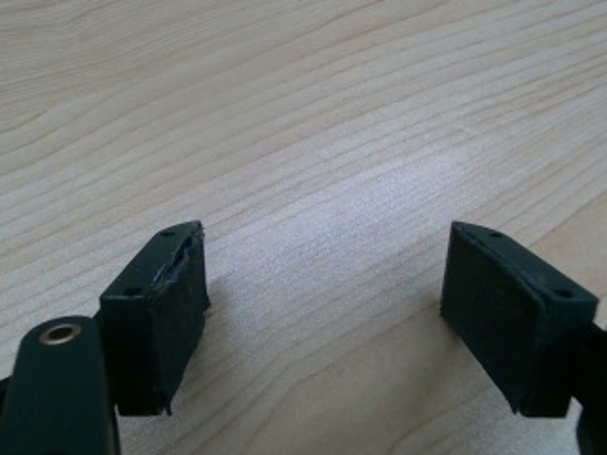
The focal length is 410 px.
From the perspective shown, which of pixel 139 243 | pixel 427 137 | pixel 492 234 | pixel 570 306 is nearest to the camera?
pixel 570 306

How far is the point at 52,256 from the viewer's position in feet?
0.357

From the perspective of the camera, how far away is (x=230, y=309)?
0.104 meters

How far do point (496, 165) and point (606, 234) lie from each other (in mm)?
35

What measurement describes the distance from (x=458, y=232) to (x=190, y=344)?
6.2 cm

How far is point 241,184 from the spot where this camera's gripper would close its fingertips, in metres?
0.033

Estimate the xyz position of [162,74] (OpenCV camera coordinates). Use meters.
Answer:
(-0.052, -0.056, 0.147)

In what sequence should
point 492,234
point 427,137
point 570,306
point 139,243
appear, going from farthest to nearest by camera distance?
point 427,137 > point 139,243 > point 492,234 > point 570,306

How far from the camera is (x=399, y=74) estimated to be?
5.99 inches

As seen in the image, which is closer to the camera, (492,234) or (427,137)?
(492,234)

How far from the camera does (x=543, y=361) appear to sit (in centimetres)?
6.7

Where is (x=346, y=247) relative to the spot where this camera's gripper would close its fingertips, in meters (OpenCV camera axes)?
(0.007, -0.001, 0.002)

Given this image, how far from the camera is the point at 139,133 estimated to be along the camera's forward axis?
0.132 m

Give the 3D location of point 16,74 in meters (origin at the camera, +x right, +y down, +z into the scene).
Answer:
(-0.105, -0.056, 0.144)

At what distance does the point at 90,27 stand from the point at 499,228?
0.549 ft

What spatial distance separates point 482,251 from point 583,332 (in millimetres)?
21

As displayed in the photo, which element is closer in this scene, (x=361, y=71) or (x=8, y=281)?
(x=8, y=281)

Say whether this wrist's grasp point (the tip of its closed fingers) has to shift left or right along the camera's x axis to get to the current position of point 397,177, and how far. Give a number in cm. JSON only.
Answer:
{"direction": "right", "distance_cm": 2.4}

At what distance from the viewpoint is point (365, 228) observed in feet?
0.388

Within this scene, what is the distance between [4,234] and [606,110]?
19.8 centimetres

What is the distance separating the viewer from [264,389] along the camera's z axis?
0.095 m

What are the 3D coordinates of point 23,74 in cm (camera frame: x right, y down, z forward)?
(-10.2, -5.6, 14.4)

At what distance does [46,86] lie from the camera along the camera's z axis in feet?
0.464

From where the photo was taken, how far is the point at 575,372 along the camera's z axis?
0.067 meters

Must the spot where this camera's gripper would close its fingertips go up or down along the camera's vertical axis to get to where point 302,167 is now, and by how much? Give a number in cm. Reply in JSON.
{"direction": "up", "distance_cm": 2.5}

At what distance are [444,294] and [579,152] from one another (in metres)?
0.077

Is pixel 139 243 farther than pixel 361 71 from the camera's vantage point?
No
